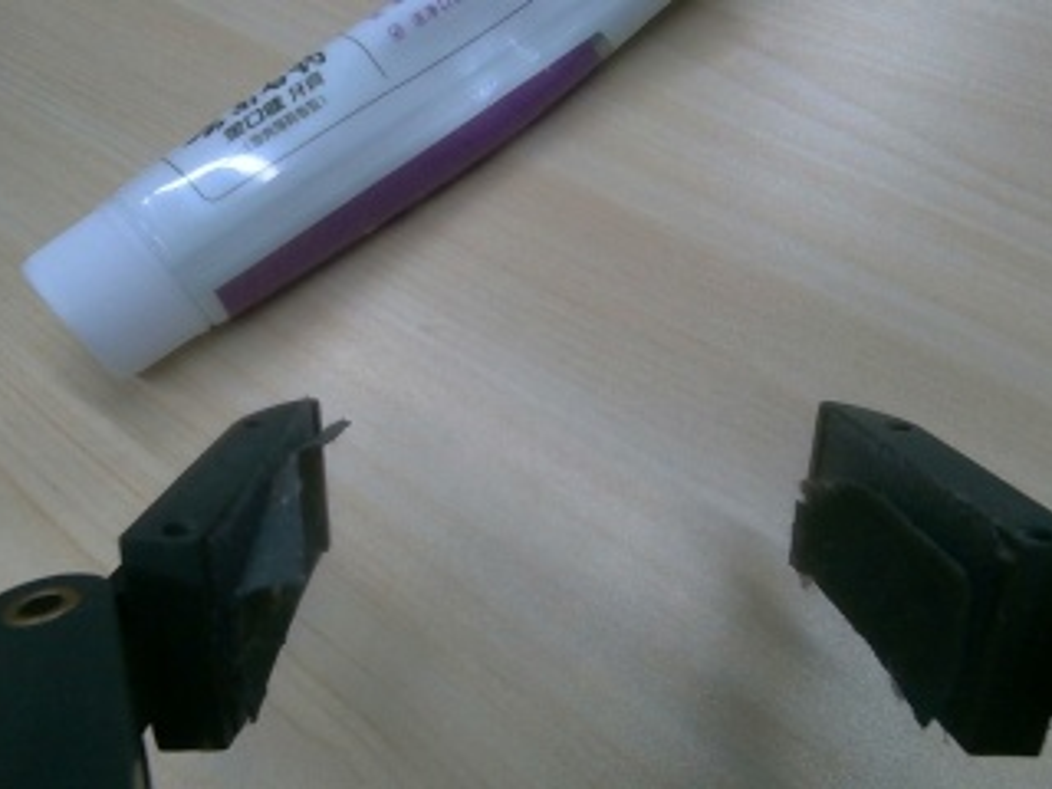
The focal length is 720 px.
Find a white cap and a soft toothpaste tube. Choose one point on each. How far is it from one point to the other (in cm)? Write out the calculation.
White cap: at (100, 277), depth ≈ 12.4 cm
Soft toothpaste tube: at (386, 113), depth ≈ 14.1 cm
Offset across the image ≈ 5.9 cm
Depth offset = 14.1 - 12.4 = 1.7 cm
Total distance = √(offset across the image² + depth offset²) = √(5.9² + 1.7²) = 6.1 cm
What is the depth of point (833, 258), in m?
0.146
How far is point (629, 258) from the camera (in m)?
0.150
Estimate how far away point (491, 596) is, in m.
0.121
